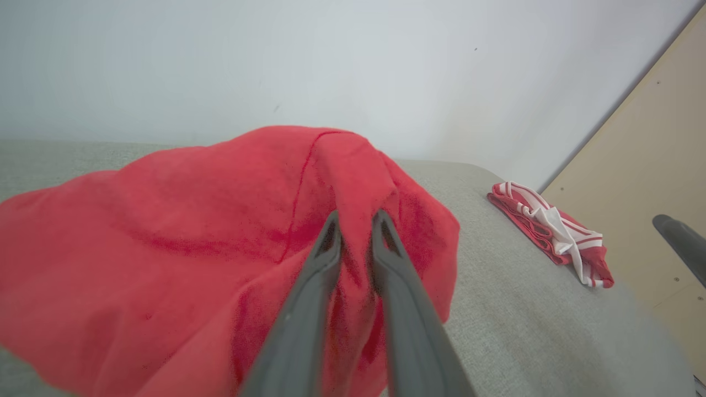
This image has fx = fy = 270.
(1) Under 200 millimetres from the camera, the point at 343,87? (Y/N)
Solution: N
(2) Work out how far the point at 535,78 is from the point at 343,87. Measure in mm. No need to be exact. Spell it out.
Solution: Five hundred thirty-nine millimetres
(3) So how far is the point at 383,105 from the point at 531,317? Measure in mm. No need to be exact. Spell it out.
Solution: Four hundred thirty-eight millimetres
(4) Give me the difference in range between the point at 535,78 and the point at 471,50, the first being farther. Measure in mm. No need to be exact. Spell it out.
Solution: One hundred thirty-two millimetres
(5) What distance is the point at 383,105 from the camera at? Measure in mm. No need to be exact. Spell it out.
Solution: Five hundred forty millimetres
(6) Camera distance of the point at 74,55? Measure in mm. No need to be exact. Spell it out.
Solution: Three hundred millimetres
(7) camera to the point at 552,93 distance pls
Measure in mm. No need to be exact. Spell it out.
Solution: Seven hundred forty-one millimetres
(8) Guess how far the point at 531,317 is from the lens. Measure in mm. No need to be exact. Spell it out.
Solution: Two hundred ninety millimetres
